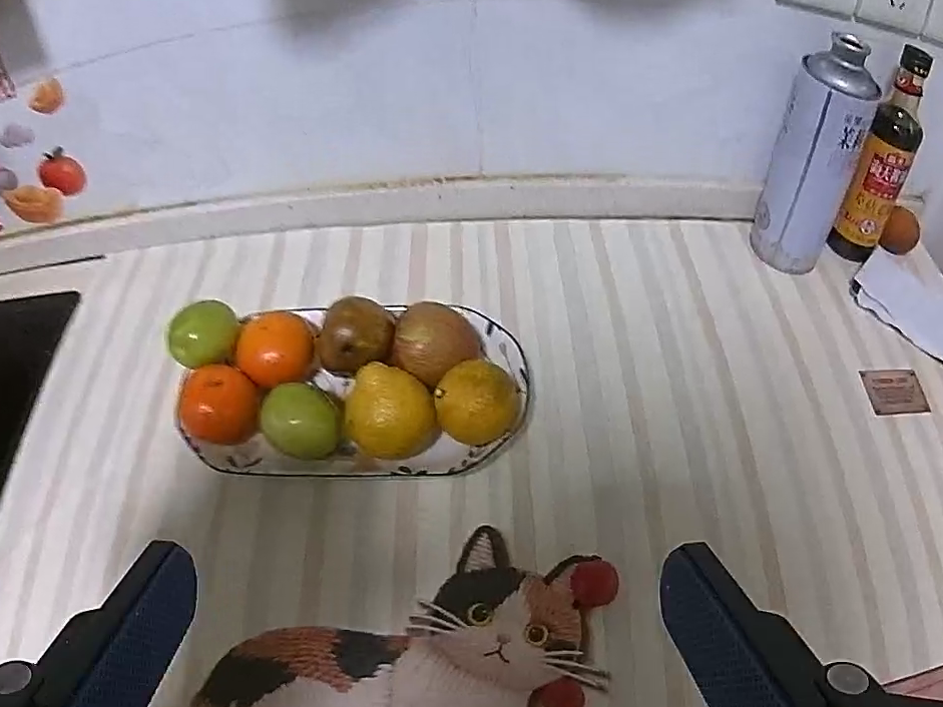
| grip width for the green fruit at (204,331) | 5.9 cm |
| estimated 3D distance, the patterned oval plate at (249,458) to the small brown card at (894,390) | 57.1 cm |
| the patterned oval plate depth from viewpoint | 45.7 cm |
